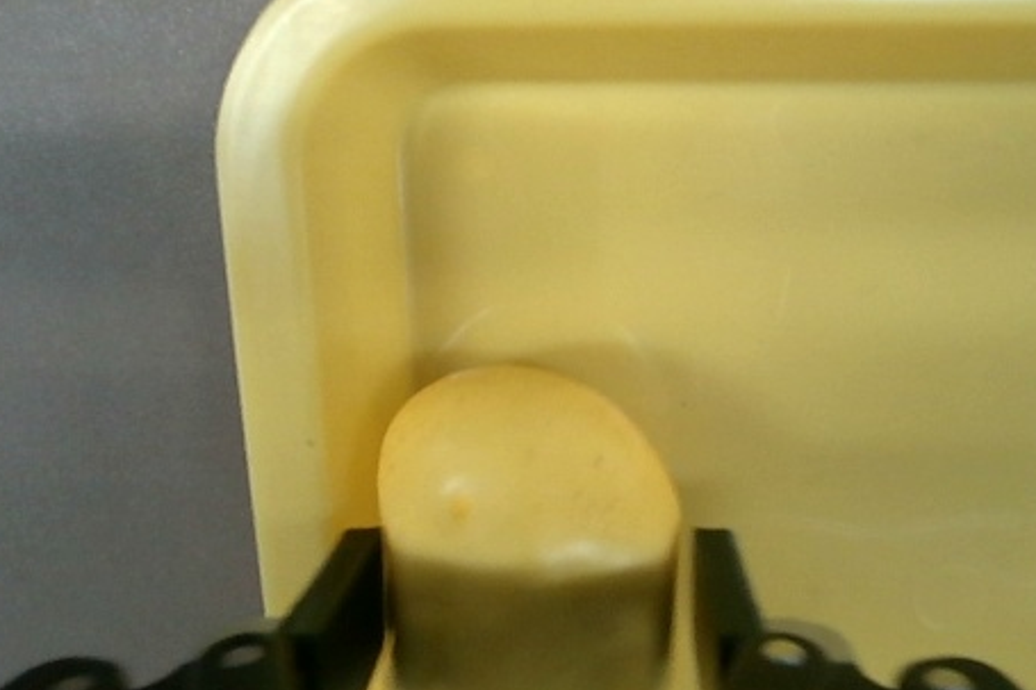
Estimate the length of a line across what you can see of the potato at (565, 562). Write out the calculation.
Actual size ~ 5.2 cm
Edge pixels: (385, 578), (679, 552)
Apparent size = sqrt((679 - 385)**2 + (578 - 552)**2) = 295 px
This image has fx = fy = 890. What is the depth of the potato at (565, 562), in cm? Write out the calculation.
Distance from the camera = focal length * actual size / apparent size = 890 * 5.2 / 295 = 15.7 cm
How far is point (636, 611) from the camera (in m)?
0.15
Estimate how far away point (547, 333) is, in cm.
18.9
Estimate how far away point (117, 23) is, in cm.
17.8
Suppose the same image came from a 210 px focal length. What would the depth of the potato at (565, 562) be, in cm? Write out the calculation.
Distance from the camera = focal length * actual size / apparent size = 210 * 5.2 / 295 = 3.7 cm
